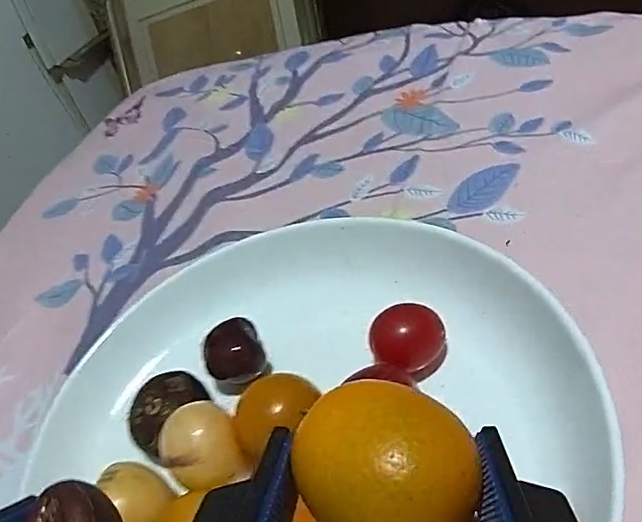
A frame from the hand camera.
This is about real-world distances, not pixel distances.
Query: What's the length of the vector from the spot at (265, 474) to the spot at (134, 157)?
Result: 465 millimeters
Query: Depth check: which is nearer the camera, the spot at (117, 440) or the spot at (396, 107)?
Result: the spot at (117, 440)
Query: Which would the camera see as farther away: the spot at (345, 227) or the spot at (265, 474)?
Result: the spot at (345, 227)
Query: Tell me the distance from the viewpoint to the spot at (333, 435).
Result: 103 millimeters
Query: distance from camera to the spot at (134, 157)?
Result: 509 millimeters
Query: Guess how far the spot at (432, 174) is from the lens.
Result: 337 millimeters
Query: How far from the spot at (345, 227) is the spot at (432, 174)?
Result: 95 millimeters
